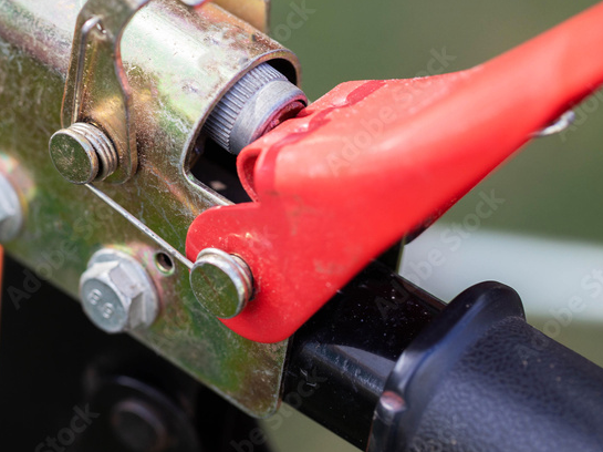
(1) Taking 21 inches as the threshold, is point [174, 96] beyond it from the camera?
Solution: No.
(2) Length of the straight line joining point [414, 170] and the black metal bar at [354, 350]?
Solution: About 1.6 inches apart.
(3) Give me the range from the camera to the black metal bar at [354, 350].
Solution: 8.5 inches.
(4) In this picture, how far from the camera is point [103, 161]?
Solution: About 8.7 inches.
